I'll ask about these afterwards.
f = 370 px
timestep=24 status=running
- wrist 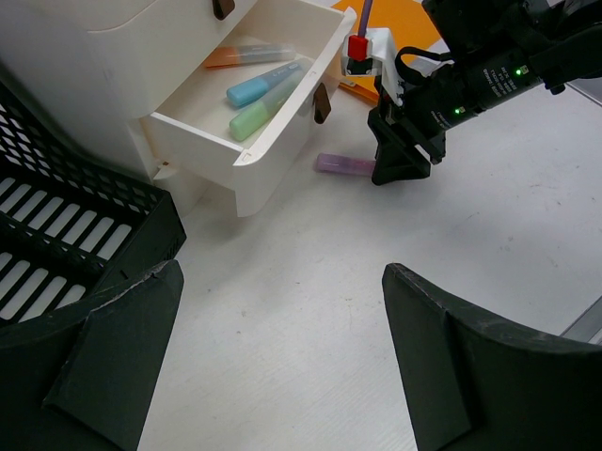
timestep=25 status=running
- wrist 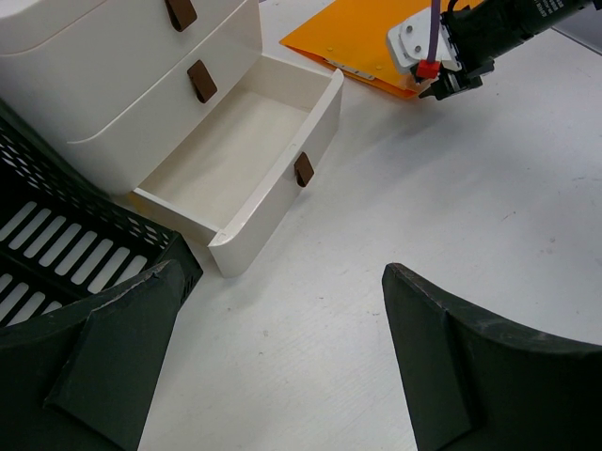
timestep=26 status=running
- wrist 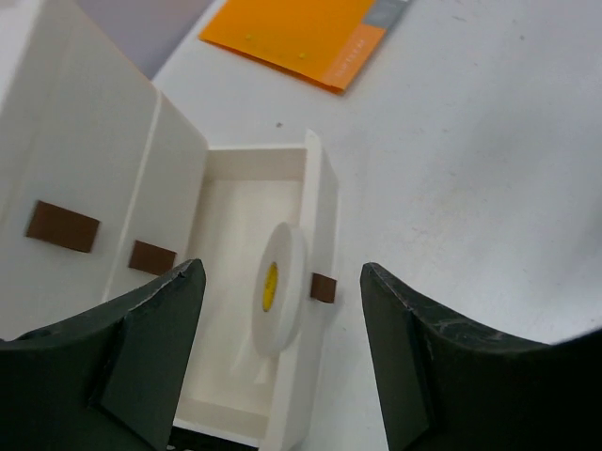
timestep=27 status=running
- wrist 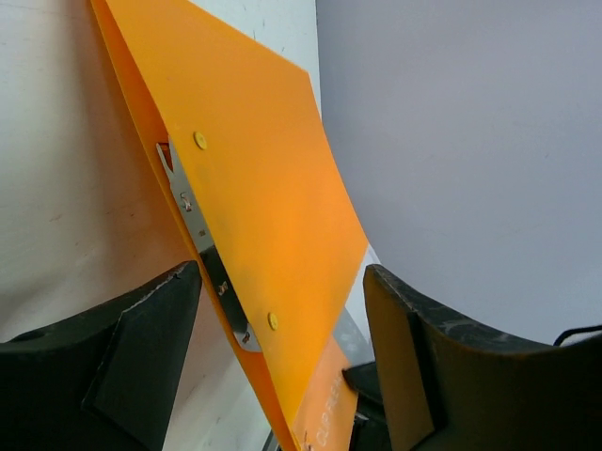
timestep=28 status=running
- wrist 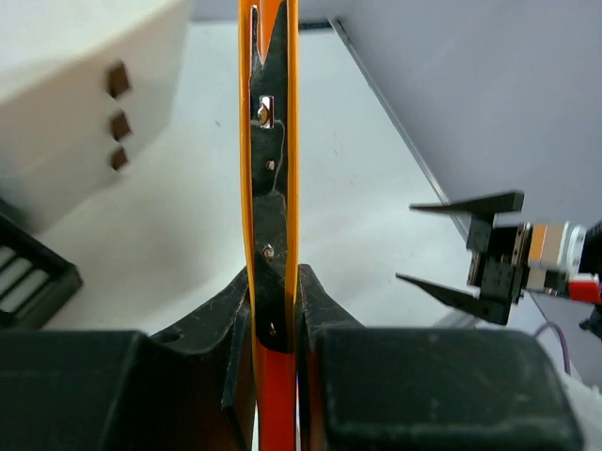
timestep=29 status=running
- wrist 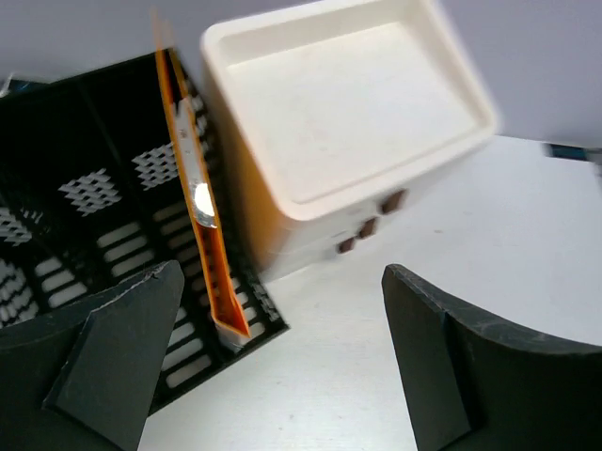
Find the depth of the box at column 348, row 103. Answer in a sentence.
The distance between the lens and the box at column 348, row 103 is 382 mm.
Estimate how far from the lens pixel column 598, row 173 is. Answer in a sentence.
From the viewpoint of this photo, pixel column 598, row 173 is 769 mm away.
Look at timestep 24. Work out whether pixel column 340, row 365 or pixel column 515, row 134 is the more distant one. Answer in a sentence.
In terms of distance to the camera, between pixel column 340, row 365 and pixel column 515, row 134 the larger belongs to pixel column 515, row 134.
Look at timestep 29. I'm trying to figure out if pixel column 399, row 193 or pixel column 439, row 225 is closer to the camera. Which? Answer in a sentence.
Pixel column 399, row 193 and pixel column 439, row 225 differ in depth, and the closer of them is pixel column 399, row 193.
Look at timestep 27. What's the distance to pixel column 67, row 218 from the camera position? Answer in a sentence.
Looking through the camera, pixel column 67, row 218 is about 147 mm away.
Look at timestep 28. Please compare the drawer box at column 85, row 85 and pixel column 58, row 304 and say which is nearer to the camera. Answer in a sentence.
Between the drawer box at column 85, row 85 and pixel column 58, row 304, the one that comes first in depth is the drawer box at column 85, row 85.
